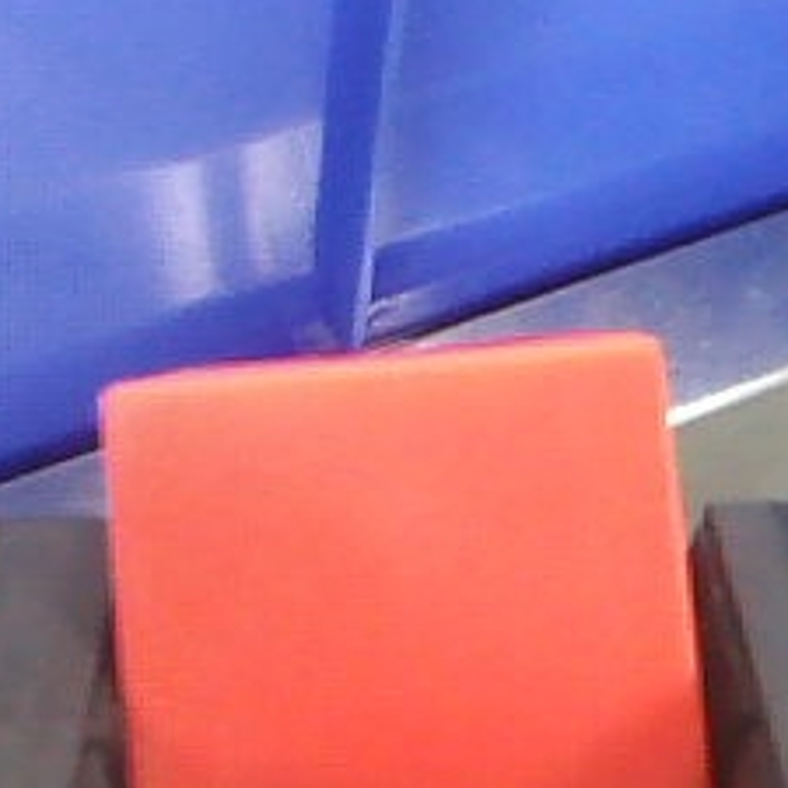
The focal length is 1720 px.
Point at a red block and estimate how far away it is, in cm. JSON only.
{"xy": [408, 660], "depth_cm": 10.2}
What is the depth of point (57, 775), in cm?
8.6
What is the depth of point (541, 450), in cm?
10.4
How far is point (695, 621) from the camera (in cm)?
10.5
